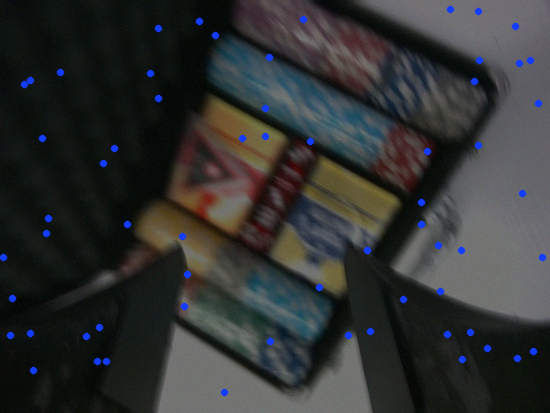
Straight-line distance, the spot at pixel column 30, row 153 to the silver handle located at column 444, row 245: 290mm.
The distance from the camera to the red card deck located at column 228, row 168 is 268mm.
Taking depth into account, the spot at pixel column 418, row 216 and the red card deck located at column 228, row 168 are 148mm apart.
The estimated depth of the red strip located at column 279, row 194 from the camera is 269mm.
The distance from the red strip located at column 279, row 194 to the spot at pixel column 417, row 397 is 205mm.
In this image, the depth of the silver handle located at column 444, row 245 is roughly 269mm.
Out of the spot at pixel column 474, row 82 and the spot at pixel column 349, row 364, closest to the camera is the spot at pixel column 474, row 82.
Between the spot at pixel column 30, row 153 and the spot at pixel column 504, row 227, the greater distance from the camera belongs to the spot at pixel column 504, row 227.
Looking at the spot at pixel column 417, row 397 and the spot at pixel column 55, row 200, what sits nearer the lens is the spot at pixel column 417, row 397.
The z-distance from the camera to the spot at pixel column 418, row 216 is 241mm.
